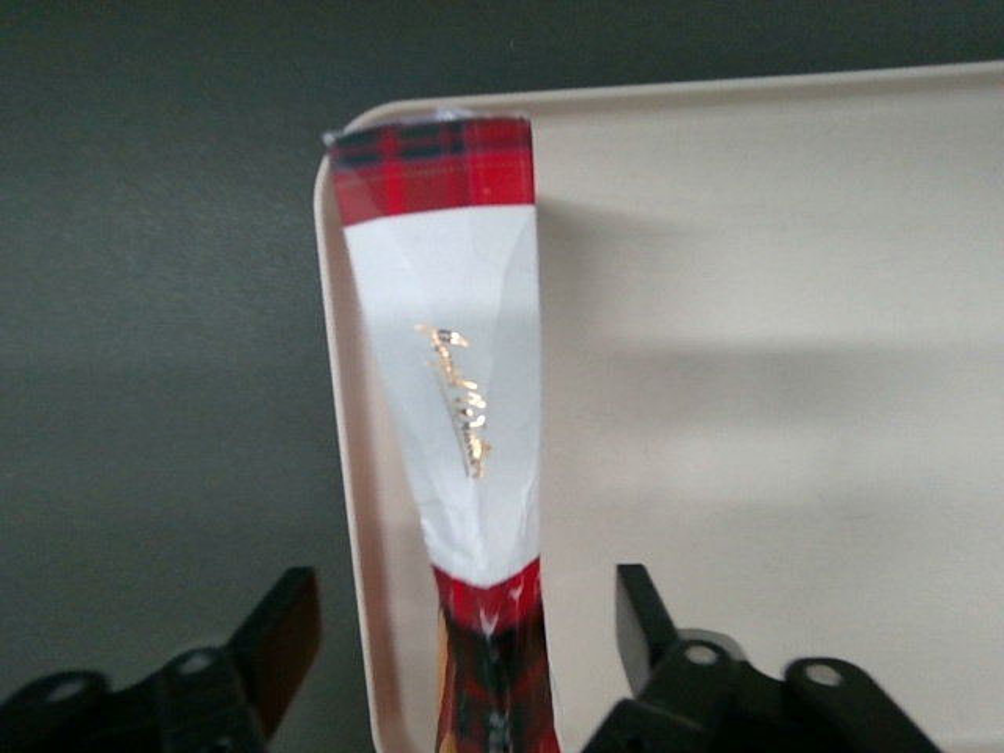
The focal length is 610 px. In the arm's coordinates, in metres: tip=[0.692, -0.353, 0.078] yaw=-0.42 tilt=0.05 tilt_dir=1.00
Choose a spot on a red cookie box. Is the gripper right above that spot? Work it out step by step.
Red cookie box: pixel (463, 394)
Where the gripper would land: (461, 579)
Gap right in the image ~ 0.004 m
Gap up in the image ~ 0.055 m
Image right, in the arm's axes = (cos(yaw), sin(yaw)) = (cos(-0.42), sin(-0.42)) = (0.913, -0.408)
Image up, in the arm's axes = (-sin(yaw), cos(yaw)) = (0.408, 0.913)
Move = gap right * image right + gap up * image up = 0.004 * (0.913, -0.408) + 0.055 * (0.408, 0.913) = (0.026, 0.049) m
New position = tip + move = (0.692, -0.353) + (0.026, 0.049) = (0.718, -0.304) m
Length of the move = sqrt(0.026**2 + 0.049**2) = 0.055 m
Lined up (within 0.02 m)? 0.055 >= 0.02, so no
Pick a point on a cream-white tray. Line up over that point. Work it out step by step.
Cream-white tray: pixel (786, 394)
Where the gripper would land: (461, 579)
Gap right in the image ~ 0.121 m
Gap up in the image ~ 0.039 m
Image right, in the arm's axes = (cos(yaw), sin(yaw)) = (cos(-0.42), sin(-0.42)) = (0.913, -0.408)
Image up, in the arm's axes = (-sin(yaw), cos(yaw)) = (0.408, 0.913)
Move = gap right * image right + gap up * image up = 0.121 * (0.913, -0.408) + 0.039 * (0.408, 0.913) = (0.126, -0.014) m
New position = tip + move = (0.692, -0.353) + (0.126, -0.014) = (0.818, -0.367) m
Length of the move = sqrt(0.126**2 + (-0.014)**2) = 0.127 m
Lined up before moving (within 0.02 m)? 0.127 >= 0.02, so no
